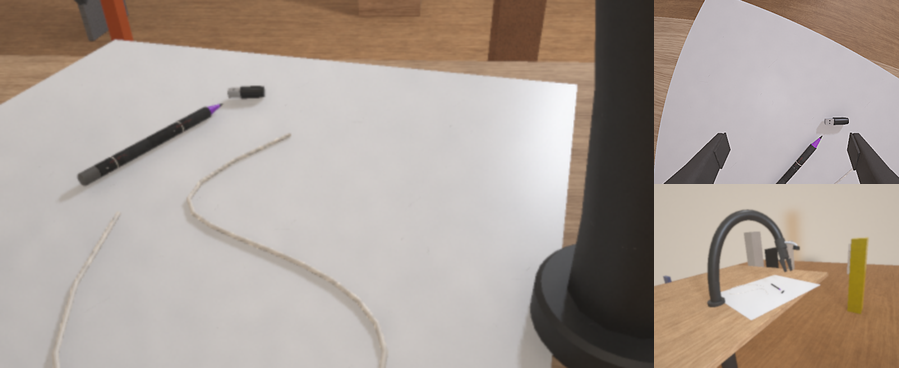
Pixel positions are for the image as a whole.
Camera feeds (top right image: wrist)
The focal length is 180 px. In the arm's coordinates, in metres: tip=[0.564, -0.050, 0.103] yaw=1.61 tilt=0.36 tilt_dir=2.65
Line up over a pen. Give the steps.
Pen: at (789, 173)
Spot straight below the gripper: (777, 113)
Offset right in the picture ~ 0.013 m
Offset up in the picture ~ -0.086 m
Picture right, in the arm's axes = (cos(yaw), sin(yaw)) = (cos(1.61), sin(1.61)) = (-0.039, 0.999)
Picture up, in the arm's axes = (-sin(yaw), cos(yaw)) = (-0.999, -0.039)
Move = offset right * picture right + offset up * picture up = 0.013 * (-0.039, 0.999) + (-0.086) * (-0.999, -0.039) = (0.085, 0.016) m
Goal = tip + move = (0.564, -0.050) + (0.085, 0.016) = (0.649, -0.034) m
Length of the move = sqrt(0.085**2 + 0.016**2) = 0.086 m
Lined up before moving (within 0.02 m)? 0.086 >= 0.02, so no
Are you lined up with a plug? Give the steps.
Plug: at (836, 121)
Spot straight below the gripper: (777, 113)
Offset right in the picture ~ 0.079 m
Offset up in the picture ~ -0.012 m
Picture right, in the arm's axes = (cos(yaw), sin(yaw)) = (cos(1.61), sin(1.61)) = (-0.039, 0.999)
Picture up, in the arm's axes = (-sin(yaw), cos(yaw)) = (-0.999, -0.039)
Move = offset right * picture right + offset up * picture up = 0.079 * (-0.039, 0.999) + (-0.012) * (-0.999, -0.039) = (0.009, 0.079) m
Goal = tip + move = (0.564, -0.050) + (0.009, 0.079) = (0.573, 0.029) m
Length of the move = sqrt(0.009**2 + 0.079**2) = 0.080 m
Lined up (within 0.02 m)? 0.080 >= 0.02, so no
